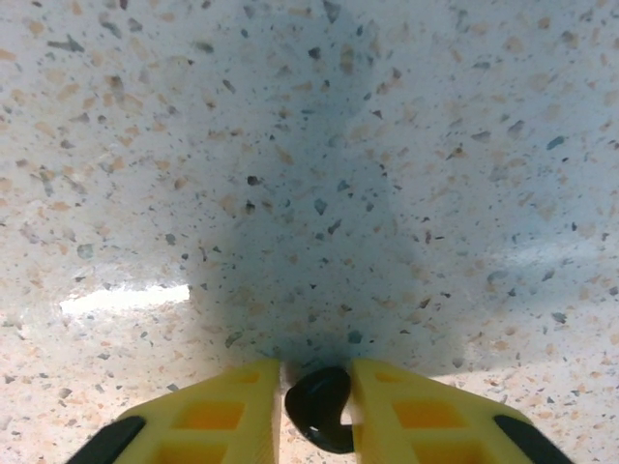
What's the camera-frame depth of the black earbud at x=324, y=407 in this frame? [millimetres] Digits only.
90
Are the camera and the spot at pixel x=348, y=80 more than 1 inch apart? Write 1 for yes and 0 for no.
1
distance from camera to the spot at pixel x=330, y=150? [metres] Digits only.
0.072
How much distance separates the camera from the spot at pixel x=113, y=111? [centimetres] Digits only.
6.7
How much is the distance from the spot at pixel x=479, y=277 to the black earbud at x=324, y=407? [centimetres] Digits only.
4.7
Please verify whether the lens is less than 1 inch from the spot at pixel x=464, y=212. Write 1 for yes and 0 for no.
0
